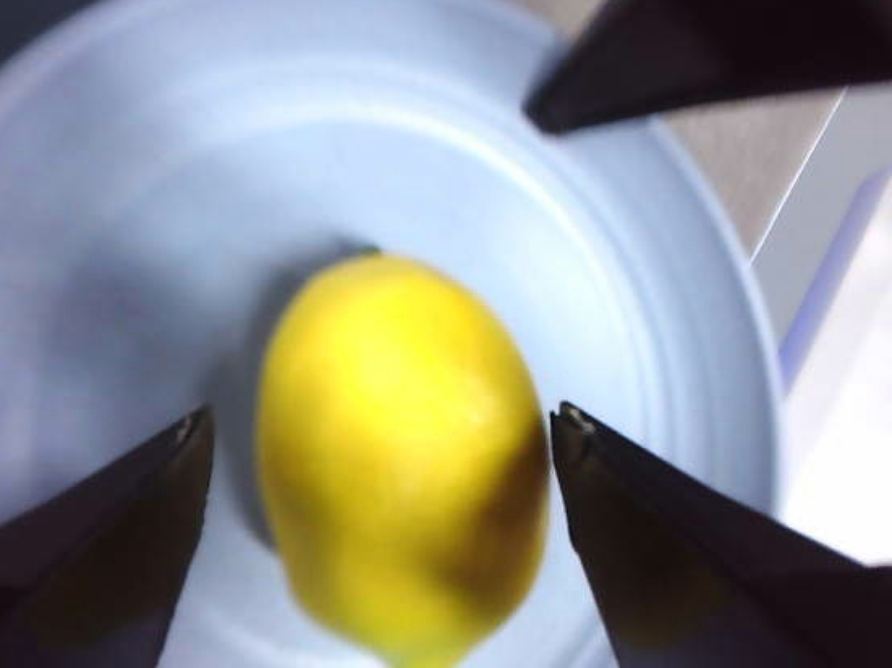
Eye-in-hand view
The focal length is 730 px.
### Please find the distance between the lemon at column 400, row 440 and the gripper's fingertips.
1.0 cm

